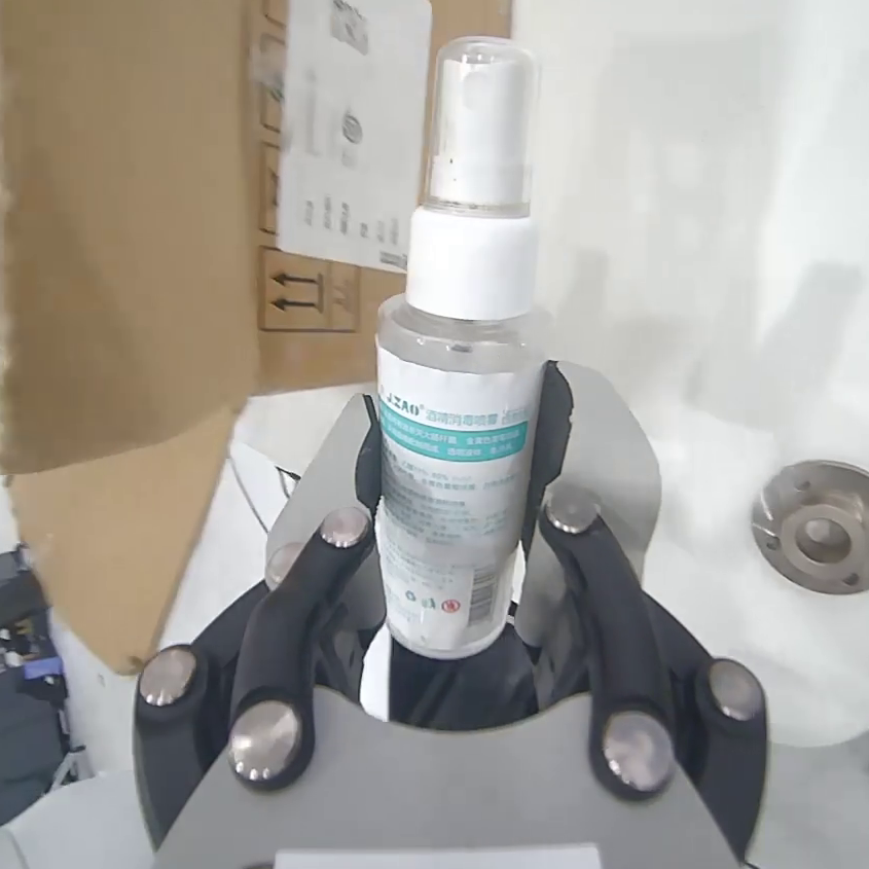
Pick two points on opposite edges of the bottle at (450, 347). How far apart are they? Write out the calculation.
Physical size ≈ 3.4 cm
Endpoints: (378, 343), (543, 353)
Size in pixels = sqrt((543 - 378)^2 + (353 - 343)^2) = 165 px
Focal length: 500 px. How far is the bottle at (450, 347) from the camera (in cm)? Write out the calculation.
Distance = focal length * physical size / size in pixels = 500 * 3.4 / 165 = 10.3 cm
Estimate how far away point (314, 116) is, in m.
0.189
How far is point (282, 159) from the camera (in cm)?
18.3
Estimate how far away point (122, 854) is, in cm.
35.0
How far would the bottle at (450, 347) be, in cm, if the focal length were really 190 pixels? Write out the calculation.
Distance = focal length * physical size / size in pixels = 190 * 3.4 / 165 = 3.9 cm
